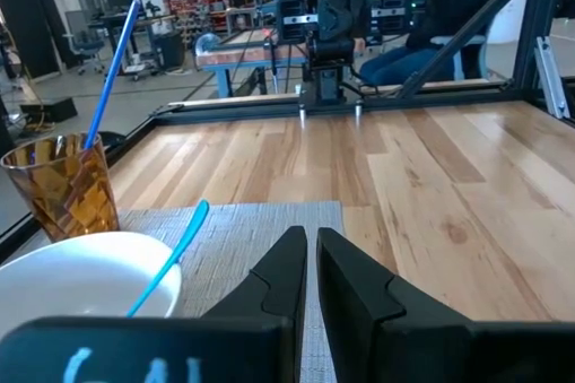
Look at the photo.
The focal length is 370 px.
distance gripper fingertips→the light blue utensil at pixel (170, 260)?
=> 16.9 cm
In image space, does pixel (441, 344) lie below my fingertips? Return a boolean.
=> True
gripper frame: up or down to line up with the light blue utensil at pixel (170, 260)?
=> Down
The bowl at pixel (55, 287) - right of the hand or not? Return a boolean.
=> False
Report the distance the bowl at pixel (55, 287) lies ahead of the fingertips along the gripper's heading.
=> 13.0 cm
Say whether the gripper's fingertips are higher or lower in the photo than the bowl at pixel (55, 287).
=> Higher
